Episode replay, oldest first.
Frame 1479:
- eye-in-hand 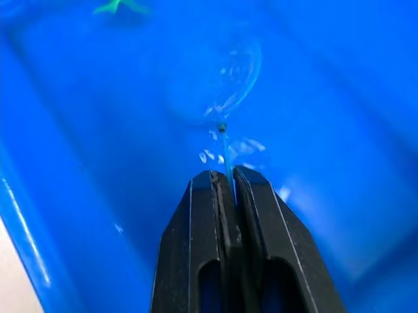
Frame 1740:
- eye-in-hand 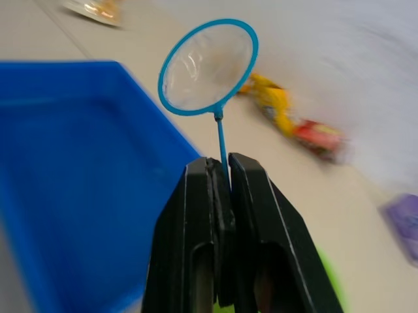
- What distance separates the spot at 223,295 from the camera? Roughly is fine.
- 7 cm
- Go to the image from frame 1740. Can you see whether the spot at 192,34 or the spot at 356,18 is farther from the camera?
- The spot at 356,18
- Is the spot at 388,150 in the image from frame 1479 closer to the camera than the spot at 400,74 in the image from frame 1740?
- Yep
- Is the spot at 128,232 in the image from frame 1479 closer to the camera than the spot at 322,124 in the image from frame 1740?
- Yep
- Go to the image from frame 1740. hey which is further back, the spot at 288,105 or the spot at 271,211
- The spot at 288,105
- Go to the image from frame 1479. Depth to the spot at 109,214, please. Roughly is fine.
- 13 cm
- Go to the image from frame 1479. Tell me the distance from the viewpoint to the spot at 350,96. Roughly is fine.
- 15 cm
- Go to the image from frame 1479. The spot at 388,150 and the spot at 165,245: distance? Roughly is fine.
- 13 cm
